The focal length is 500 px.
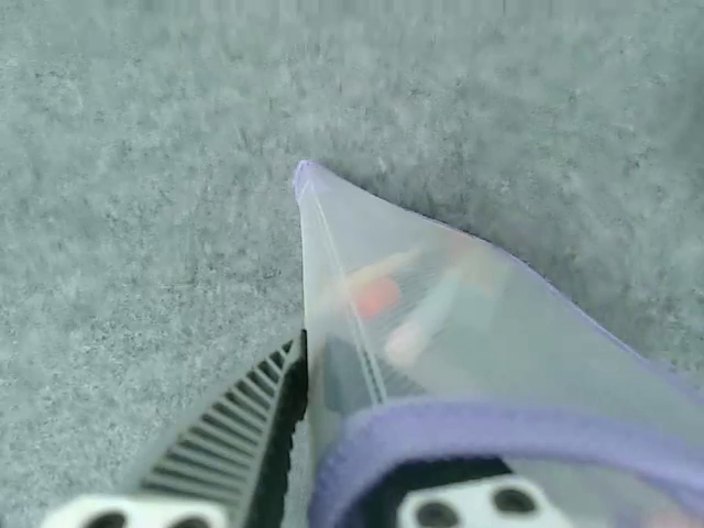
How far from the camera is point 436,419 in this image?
101 millimetres

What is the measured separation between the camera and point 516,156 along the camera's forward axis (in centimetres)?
31.3

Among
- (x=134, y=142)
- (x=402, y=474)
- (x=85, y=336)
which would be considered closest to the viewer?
(x=402, y=474)

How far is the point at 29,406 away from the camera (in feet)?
0.88

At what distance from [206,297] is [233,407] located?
0.626ft

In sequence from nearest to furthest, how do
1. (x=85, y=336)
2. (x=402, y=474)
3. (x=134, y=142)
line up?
(x=402, y=474)
(x=85, y=336)
(x=134, y=142)

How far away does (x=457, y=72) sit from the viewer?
32.3cm

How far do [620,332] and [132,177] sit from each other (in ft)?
0.99

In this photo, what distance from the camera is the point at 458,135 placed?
31.4 centimetres

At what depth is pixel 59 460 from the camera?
0.865ft

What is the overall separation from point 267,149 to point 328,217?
3.39 inches

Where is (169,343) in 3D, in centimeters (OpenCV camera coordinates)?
(-10.1, 4.4, 27.9)

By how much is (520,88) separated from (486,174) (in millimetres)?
64

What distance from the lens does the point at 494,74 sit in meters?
0.32

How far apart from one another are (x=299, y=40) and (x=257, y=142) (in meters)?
0.07

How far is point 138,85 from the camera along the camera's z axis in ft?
1.01

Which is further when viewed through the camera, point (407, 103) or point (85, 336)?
point (407, 103)

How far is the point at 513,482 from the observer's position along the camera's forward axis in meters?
0.08

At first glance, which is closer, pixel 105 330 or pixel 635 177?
pixel 105 330

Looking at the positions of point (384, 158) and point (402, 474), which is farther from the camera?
point (384, 158)

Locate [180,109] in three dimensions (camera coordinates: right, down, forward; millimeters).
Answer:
(-104, -96, 307)

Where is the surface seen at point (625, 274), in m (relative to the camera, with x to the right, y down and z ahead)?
(0.166, 0.006, 0.301)

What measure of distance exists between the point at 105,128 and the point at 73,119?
0.79 inches
